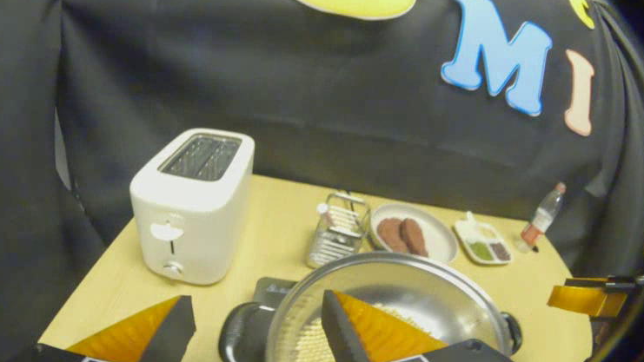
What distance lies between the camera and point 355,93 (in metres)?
0.56

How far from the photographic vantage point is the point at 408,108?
591 mm

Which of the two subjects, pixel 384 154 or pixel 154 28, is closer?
pixel 154 28

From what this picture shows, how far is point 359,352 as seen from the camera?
3.50 inches

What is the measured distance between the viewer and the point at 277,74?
1.733 feet

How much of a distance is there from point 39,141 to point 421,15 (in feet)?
2.82

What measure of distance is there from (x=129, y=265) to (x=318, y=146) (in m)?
0.48

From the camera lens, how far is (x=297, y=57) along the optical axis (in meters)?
0.51

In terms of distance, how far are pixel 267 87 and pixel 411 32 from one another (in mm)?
343

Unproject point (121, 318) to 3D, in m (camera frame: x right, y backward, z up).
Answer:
(-0.236, -0.239, -0.201)

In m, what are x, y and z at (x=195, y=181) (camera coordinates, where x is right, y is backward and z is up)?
(-0.143, -0.290, 0.000)

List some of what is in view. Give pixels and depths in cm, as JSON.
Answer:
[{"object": "pot", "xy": [454, 304], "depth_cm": 26.1}]

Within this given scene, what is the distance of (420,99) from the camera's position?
1.901ft

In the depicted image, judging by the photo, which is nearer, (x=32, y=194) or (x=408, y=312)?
(x=408, y=312)

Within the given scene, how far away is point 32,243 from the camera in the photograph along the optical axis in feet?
1.04

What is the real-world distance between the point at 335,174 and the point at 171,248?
46.3 centimetres

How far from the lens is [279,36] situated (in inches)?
18.87
